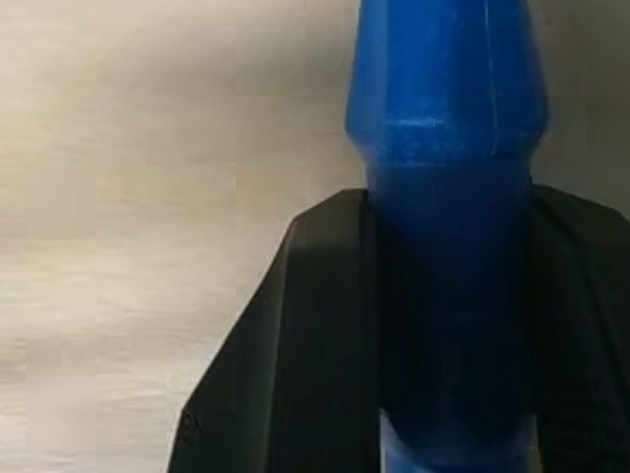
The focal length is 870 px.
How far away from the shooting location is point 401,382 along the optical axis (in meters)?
0.090

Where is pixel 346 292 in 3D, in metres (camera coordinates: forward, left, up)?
(0.073, -0.003, -0.005)

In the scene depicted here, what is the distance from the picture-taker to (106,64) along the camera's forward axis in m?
0.117

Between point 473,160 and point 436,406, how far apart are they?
0.083ft

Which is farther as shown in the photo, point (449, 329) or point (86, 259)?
point (86, 259)

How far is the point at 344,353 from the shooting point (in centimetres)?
6.8

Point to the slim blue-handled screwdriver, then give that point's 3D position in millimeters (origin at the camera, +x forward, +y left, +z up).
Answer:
(442, 176), at (83, -12, 6)

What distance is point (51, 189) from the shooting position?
0.122m

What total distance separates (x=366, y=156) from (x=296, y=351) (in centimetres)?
2.6

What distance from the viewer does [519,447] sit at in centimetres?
9.2

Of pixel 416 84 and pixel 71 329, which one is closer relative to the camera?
pixel 416 84

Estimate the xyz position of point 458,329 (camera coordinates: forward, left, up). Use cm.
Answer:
(8.6, -1.4, -0.9)

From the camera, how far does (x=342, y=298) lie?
73 millimetres

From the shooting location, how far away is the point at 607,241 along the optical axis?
7.8 cm

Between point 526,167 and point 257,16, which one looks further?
point 257,16

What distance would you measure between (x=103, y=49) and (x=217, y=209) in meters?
0.027

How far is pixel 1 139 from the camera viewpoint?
12.2 cm

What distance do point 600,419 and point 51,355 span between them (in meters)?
0.085
